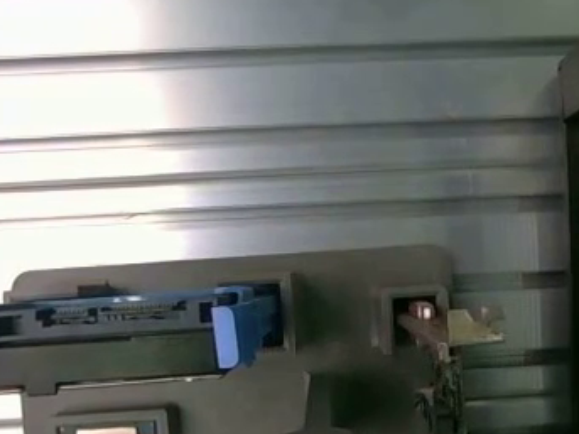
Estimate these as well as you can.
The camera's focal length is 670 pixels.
<question>Now find how far the bracket located at x=451, y=326 is from the spot at x=314, y=122. In cm, please.</question>
<answer>The Euclidean distance from the spot at x=314, y=122 to the bracket located at x=451, y=326 measures 16.3 cm.</answer>
<question>Please report the distance between the lens and the bracket located at x=451, y=326. In cm, please.</question>
<answer>The camera sees the bracket located at x=451, y=326 at a depth of 20.7 cm.</answer>
<question>Checking: how far is the spot at x=314, y=122 from my camera right now? In cm, please.</question>
<answer>Measured from the camera, the spot at x=314, y=122 is 34.3 cm away.</answer>
<question>Depth estimate for the spot at x=85, y=414, please. In cm, please.</question>
<answer>From where the picture was taken, the spot at x=85, y=414 is about 32.1 cm away.</answer>
<question>Depth of the spot at x=314, y=168 from the viewer? In cm, please.</question>
<answer>The spot at x=314, y=168 is at a depth of 34.2 cm.</answer>
